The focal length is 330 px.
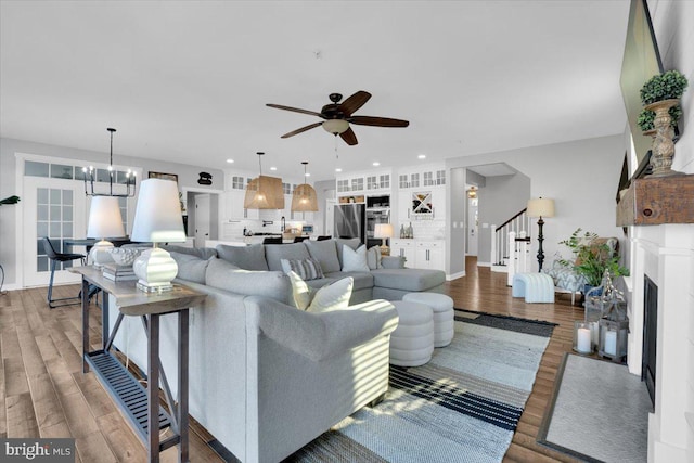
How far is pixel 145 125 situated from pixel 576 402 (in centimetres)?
578

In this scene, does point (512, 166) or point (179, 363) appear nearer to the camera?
point (179, 363)

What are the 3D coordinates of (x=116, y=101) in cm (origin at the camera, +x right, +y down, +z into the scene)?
(-271, -153, 384)

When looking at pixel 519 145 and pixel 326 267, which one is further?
pixel 519 145

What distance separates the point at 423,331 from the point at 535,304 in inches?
120

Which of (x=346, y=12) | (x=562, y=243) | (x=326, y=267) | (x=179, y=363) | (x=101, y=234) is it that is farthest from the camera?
(x=562, y=243)

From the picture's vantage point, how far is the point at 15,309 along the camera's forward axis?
4.36 m

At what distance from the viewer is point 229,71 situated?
3082 mm

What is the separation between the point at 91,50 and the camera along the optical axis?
9.00 ft

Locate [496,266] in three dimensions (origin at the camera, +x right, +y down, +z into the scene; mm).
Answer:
(3664, 853, 8016)

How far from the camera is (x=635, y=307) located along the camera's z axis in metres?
2.49

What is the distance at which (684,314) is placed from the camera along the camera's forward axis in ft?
4.00

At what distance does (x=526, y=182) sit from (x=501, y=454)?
8510 mm

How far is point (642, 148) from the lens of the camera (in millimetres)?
1774

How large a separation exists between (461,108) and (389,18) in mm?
2073

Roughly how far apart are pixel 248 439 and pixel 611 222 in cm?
610

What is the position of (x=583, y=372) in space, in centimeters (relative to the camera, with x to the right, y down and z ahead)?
(185, 110, 255)

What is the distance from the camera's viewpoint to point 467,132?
5059mm

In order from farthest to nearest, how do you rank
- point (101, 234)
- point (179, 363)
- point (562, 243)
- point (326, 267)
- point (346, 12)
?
point (562, 243)
point (326, 267)
point (101, 234)
point (346, 12)
point (179, 363)

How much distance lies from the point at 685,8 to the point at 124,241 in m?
6.44

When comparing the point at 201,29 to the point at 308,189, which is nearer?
the point at 201,29

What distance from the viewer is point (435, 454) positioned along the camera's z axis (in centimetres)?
163

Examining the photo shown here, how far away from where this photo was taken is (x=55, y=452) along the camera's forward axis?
1.64m
